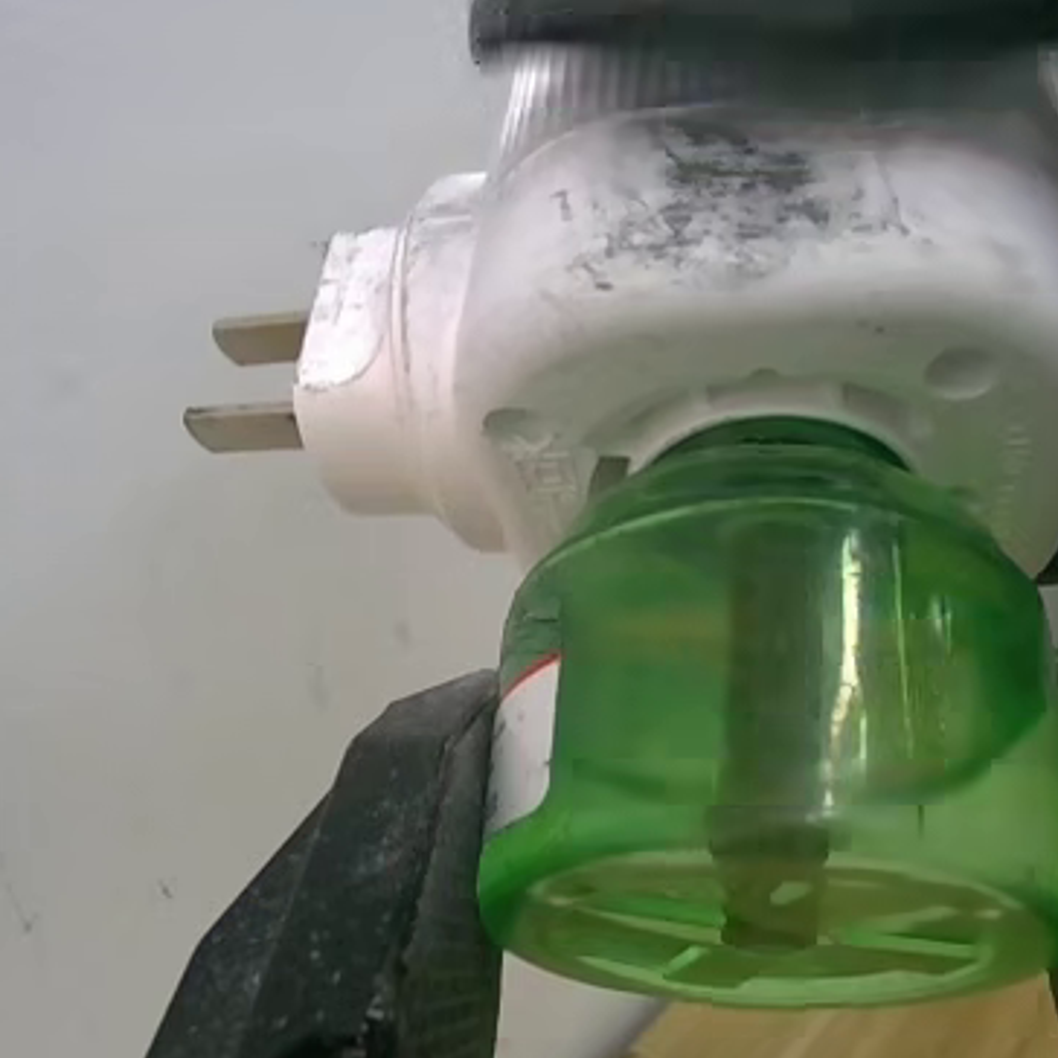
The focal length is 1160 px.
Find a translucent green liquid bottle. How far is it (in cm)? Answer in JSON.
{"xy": [786, 792], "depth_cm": 6.4}
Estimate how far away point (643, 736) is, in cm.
6.8
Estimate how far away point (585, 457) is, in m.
0.093
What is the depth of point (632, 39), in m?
0.083
